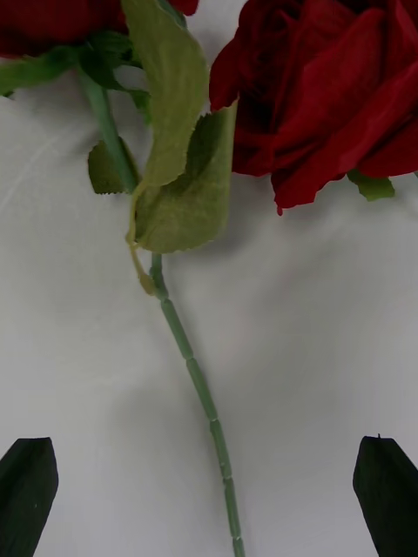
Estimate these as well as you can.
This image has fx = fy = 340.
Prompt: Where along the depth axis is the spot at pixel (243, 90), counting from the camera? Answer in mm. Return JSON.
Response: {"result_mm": 119}

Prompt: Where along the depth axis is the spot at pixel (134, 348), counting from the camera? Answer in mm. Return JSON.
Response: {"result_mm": 153}

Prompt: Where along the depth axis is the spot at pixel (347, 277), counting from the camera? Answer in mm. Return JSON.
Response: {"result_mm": 168}

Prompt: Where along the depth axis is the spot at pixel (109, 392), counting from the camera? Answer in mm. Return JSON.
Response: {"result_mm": 154}

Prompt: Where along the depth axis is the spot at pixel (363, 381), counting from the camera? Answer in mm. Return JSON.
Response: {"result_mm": 178}

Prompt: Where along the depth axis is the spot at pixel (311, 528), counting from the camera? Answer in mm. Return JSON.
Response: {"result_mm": 185}

